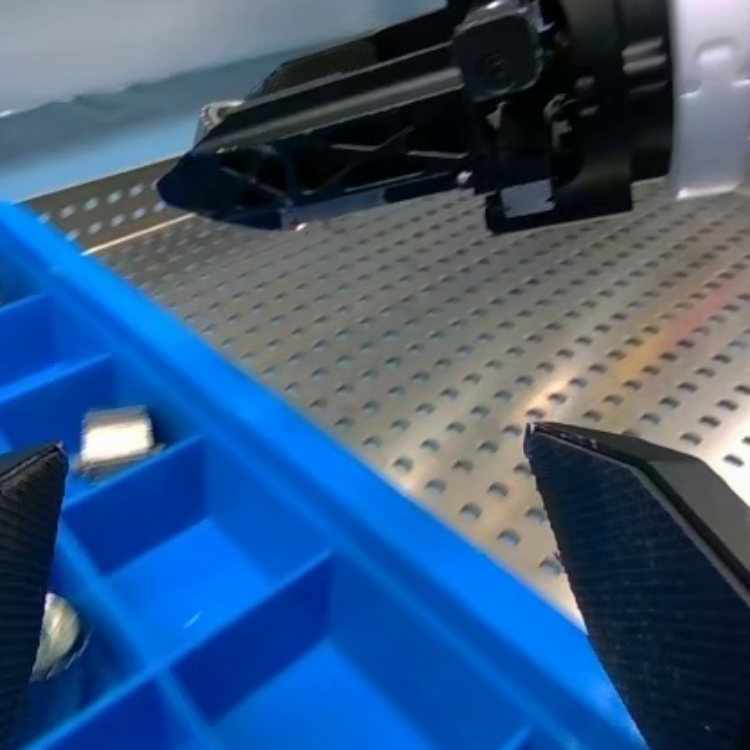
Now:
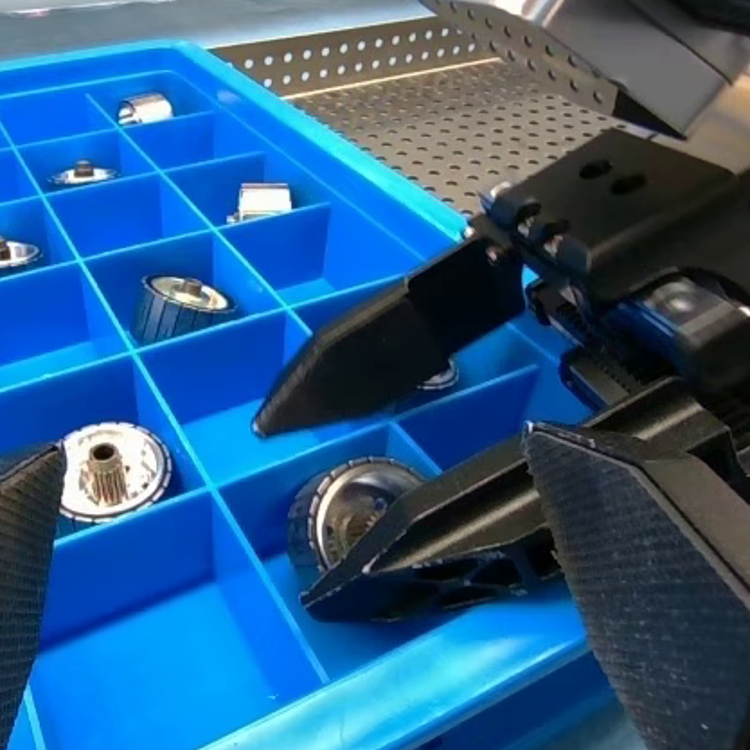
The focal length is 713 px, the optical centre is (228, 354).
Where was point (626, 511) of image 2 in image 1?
on the gripper
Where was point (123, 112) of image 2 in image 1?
out of view
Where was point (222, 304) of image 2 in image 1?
[69, 627]
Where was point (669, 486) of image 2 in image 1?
on the gripper
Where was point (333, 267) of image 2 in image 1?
[216, 506]
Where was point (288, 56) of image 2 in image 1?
[137, 182]
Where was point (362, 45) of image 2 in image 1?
hidden
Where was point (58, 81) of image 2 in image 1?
out of view
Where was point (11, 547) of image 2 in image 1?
on the gripper
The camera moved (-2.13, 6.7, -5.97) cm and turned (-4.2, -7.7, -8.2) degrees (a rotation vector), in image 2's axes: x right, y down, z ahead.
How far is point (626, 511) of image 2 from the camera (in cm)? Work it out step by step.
Match in image 1: it moves with the camera, so can't triangulate
Depth by eye ≈ 8.0 cm
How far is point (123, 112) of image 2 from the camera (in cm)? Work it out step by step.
Match in image 1: out of view, so can't triangulate
Depth by eye ≈ 37.0 cm
